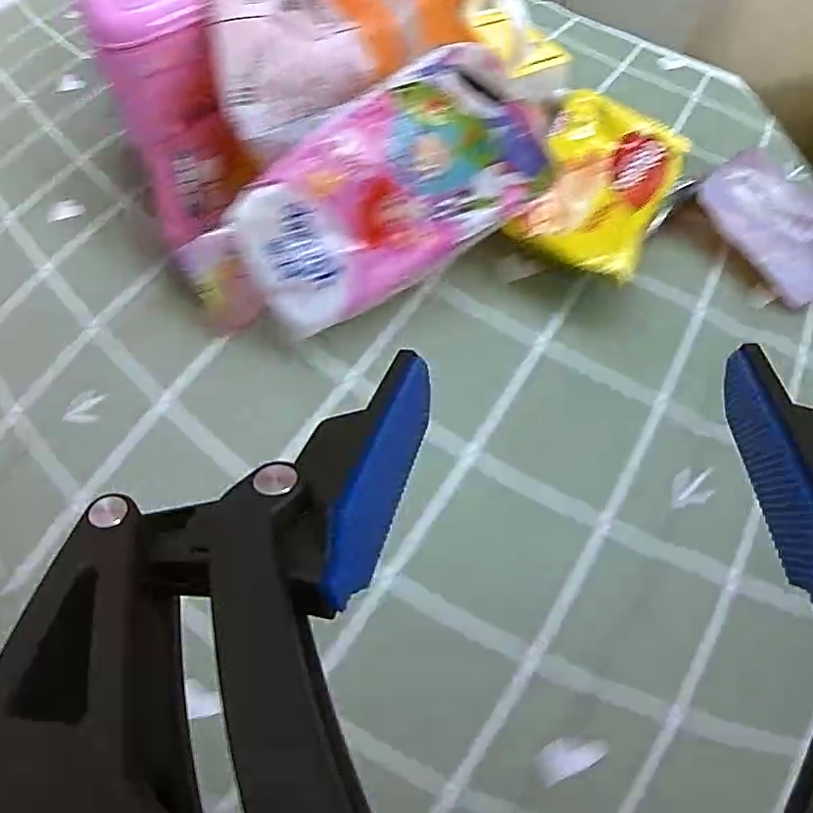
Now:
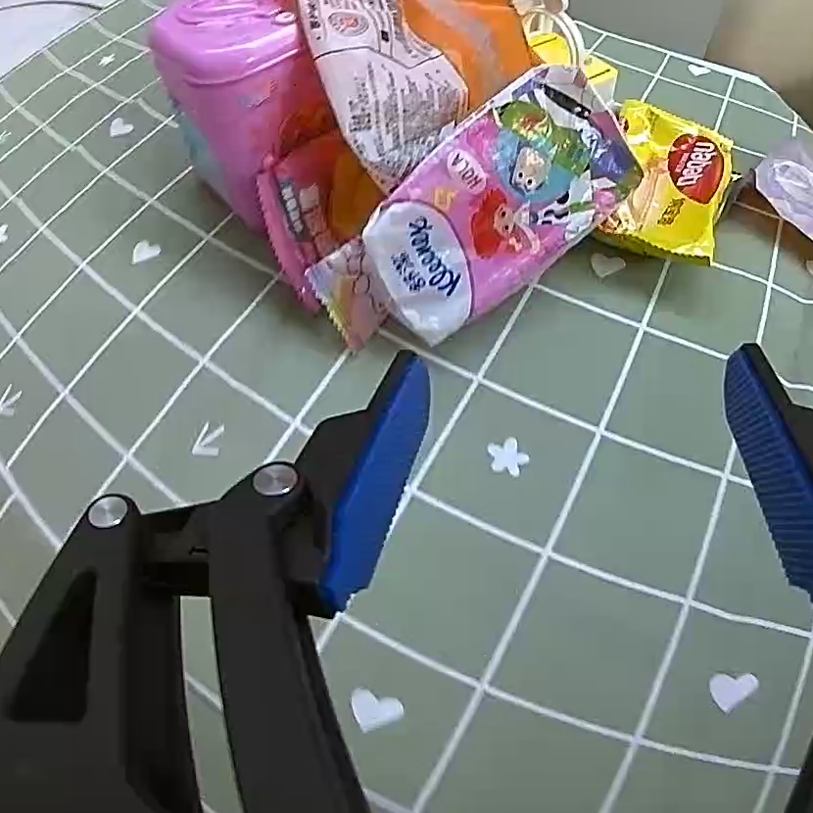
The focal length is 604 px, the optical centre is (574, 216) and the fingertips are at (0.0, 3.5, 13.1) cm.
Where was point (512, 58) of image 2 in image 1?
[436, 36]
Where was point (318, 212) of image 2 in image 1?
[220, 185]
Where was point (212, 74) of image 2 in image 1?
[119, 37]
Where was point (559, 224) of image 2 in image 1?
[456, 221]
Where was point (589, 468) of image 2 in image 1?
[456, 490]
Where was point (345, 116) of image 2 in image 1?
[230, 88]
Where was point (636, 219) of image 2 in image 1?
[557, 221]
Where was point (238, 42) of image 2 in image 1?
[142, 6]
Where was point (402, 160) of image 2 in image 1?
[284, 138]
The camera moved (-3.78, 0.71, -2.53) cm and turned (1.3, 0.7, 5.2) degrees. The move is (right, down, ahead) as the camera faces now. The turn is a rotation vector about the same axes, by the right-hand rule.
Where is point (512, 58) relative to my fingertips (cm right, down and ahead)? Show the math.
In image 1: (436, 36)
Lens distortion: small
Corrected for the turn = (436, 36) rotated by (-1.3, -0.7, -5.2) degrees = (414, 64)
Parallax in x = 414 − 512 = -98 px
Pixels from centre = 414 − 574 = -160 px
Depth = (focal length × move right − pixels from centre × move ahead) ÷ parallax = (604 × (-3.78) − (-160) × (-2.53)) ÷ (-98) = (-2283.12 − 404.8) ÷ (-98) = -2687.92 ÷ (-98) = 27.4 cm
Right of the camera ≈ -2.9 cm
Down from the camera ≈ -7.3 cm
From the fingertips = (right, down, depth) − fingertips = (-2.9, -7.3, 27.4) − (0.0, 3.5, 13.1) = (-2.9, -10.8, 14.3) cm
Between the fingers? no
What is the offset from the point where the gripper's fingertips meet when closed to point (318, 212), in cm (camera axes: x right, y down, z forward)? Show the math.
In image 1: (220, 185)
Lens distortion: too large to triangulate
Depth by eye ≈ 22.9 cm
Right of the camera ≈ -10.3 cm
Down from the camera ≈ -0.2 cm
From the fingertips = (right, down, depth) − fingertips = (-10.3, -0.2, 22.9) − (0.0, 3.5, 13.1) = (-10.3, -3.7, 9.8) cm
Between the fingers? no
